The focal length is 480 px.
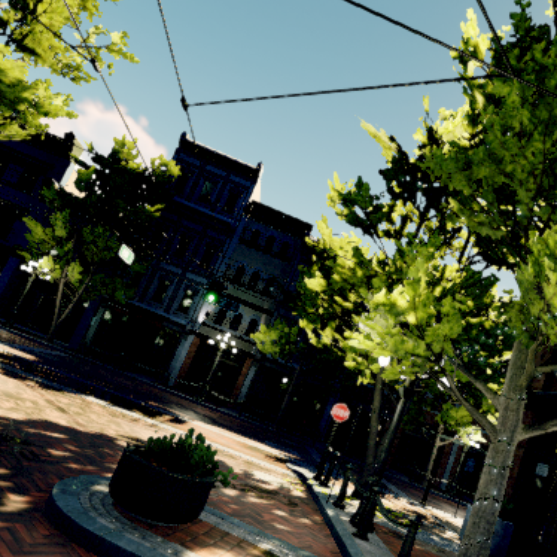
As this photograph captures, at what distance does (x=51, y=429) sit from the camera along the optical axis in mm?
7788

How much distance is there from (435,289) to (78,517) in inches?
383

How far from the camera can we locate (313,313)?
12.3m

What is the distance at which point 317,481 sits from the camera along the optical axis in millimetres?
11573

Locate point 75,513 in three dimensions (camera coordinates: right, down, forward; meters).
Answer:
(-1.81, 2.13, 4.33)

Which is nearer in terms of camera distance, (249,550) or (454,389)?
(249,550)

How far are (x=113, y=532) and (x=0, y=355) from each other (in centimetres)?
1213

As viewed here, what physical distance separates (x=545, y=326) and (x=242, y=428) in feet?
53.8

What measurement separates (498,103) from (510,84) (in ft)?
3.80

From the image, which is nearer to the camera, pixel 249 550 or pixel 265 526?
pixel 249 550

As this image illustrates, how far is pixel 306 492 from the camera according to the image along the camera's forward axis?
10384mm

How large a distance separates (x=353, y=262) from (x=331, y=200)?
12.7 ft

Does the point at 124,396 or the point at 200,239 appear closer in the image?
the point at 124,396

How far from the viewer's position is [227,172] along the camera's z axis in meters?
30.9

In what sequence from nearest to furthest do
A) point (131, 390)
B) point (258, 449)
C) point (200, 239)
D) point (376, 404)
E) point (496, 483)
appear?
point (496, 483)
point (376, 404)
point (258, 449)
point (131, 390)
point (200, 239)

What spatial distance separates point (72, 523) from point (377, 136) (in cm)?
1237

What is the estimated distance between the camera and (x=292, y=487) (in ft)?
33.7

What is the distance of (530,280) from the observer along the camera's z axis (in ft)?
16.2

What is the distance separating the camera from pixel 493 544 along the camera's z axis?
30.9ft

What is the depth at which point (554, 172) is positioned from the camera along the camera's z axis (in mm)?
5883

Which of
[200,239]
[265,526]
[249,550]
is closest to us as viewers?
[249,550]

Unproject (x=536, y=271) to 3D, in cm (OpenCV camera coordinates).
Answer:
(266, -6, 465)

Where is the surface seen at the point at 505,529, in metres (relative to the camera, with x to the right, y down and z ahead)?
(4.96, 5.47, 9.50)
